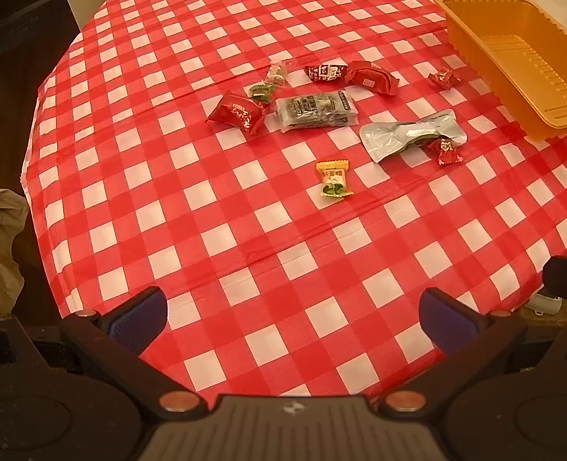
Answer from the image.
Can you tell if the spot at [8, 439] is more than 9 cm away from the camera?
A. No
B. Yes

A

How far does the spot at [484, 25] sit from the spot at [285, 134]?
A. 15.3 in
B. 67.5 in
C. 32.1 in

A

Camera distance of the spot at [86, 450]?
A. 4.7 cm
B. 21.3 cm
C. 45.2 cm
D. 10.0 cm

A

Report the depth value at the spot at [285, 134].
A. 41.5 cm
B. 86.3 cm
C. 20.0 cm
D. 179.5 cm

A

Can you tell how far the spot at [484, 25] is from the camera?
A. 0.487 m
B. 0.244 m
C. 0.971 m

A

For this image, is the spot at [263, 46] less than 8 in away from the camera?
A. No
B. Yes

A

